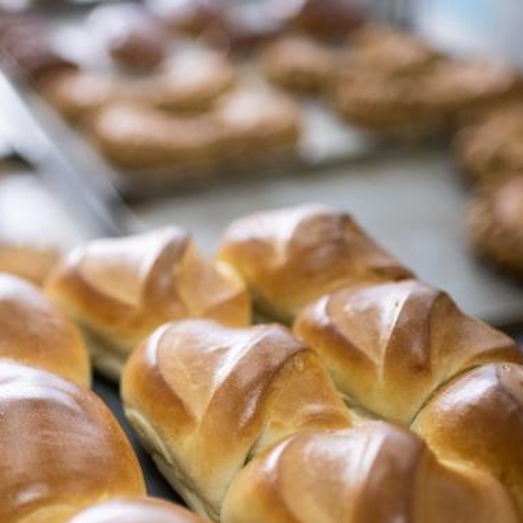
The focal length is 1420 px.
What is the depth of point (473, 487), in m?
0.401
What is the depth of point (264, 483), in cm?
41.0
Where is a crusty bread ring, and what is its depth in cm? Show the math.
Position in the image: (198, 131)
Edges: (95, 140), (299, 123)
Span in pixels = √((299 − 95)² + (140 − 123)²) = 205 px
Real span ≈ 11.8 cm
Depth = focal length × real span / span in pixels = 1420 × 11.8 / 205 = 81.7 cm
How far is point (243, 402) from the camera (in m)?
0.435
